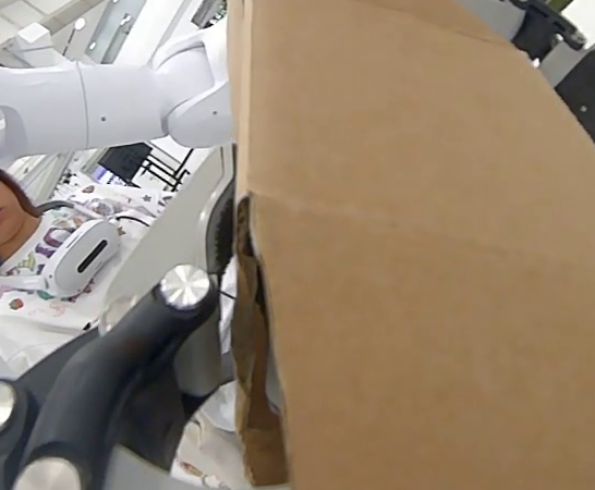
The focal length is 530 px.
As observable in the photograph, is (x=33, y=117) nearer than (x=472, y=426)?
No

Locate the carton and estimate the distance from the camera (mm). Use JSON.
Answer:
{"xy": [456, 265], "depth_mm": 74}

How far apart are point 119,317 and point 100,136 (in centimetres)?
48.5

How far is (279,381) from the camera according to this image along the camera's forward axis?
6.5 centimetres

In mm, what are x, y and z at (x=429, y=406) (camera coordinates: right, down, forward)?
(16, 19, 67)

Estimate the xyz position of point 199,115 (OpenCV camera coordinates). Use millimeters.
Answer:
(-103, -136, 528)

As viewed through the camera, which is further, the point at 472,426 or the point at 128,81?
the point at 128,81

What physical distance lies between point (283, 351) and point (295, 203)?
0.065 ft

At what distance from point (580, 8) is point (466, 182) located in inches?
21.16

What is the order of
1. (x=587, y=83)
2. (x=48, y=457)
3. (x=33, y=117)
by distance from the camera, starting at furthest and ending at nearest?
1. (x=33, y=117)
2. (x=587, y=83)
3. (x=48, y=457)

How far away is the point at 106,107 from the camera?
0.507 m

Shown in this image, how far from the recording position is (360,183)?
7.8 cm

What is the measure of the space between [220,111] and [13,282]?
1.989 feet

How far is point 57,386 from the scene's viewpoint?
0.241ft

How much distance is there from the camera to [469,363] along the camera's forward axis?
0.070 metres

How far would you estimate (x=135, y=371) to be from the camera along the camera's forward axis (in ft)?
0.253

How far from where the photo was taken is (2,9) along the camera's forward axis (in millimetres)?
5142

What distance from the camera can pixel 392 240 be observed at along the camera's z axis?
7.4 centimetres
